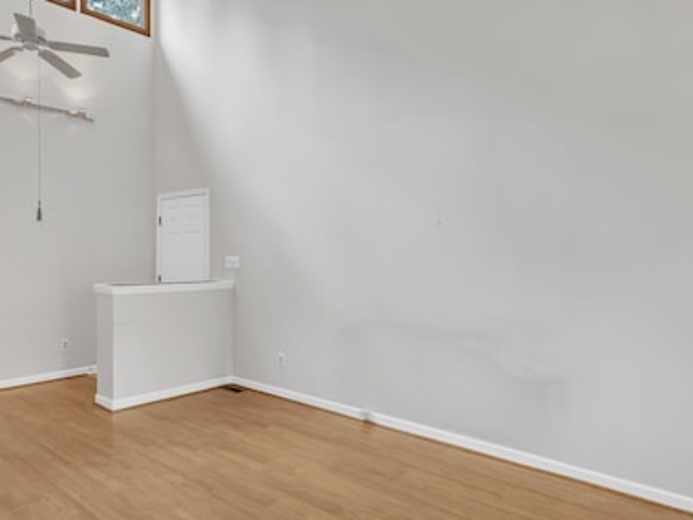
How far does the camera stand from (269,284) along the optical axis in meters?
4.97

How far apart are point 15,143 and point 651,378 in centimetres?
558

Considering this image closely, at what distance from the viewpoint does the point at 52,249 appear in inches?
200

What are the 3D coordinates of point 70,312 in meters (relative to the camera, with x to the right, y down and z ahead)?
(-3.04, 0.57, 5.25)

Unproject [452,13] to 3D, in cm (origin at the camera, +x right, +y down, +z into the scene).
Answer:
(72, -175, 389)

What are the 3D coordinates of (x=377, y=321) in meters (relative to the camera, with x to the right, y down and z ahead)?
(0.22, 0.50, 4.30)

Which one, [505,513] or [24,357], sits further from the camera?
[24,357]

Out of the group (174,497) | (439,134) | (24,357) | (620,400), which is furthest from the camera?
(24,357)

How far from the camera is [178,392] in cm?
471

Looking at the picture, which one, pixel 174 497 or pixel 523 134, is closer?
pixel 174 497

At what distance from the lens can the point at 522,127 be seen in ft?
11.9

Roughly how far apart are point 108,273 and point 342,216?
2.99 meters

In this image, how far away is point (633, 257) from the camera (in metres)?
3.30

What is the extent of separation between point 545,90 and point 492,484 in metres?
2.46

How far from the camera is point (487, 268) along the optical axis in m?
3.77

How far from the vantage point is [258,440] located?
374cm

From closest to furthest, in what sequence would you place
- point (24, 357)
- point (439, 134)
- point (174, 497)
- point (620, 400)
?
point (174, 497) < point (620, 400) < point (439, 134) < point (24, 357)

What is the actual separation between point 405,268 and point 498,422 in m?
1.25

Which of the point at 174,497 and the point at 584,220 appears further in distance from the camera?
the point at 584,220

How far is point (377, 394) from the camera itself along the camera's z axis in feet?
14.1

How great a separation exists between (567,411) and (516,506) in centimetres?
76

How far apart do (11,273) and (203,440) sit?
2827 millimetres

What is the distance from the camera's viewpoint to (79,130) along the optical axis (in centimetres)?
530
